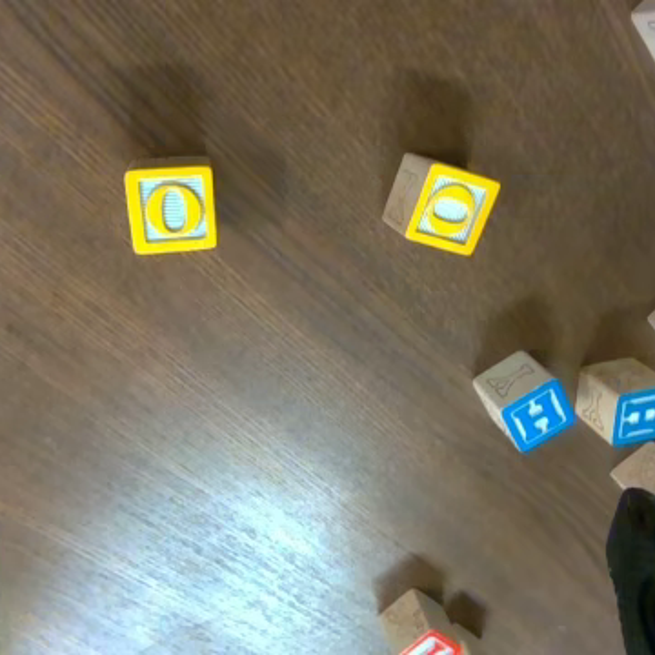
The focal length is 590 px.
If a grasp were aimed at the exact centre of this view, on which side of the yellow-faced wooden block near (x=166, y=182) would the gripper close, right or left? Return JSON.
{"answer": "right"}

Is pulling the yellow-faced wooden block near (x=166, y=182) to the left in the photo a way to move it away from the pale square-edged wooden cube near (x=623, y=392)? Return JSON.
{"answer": "yes"}

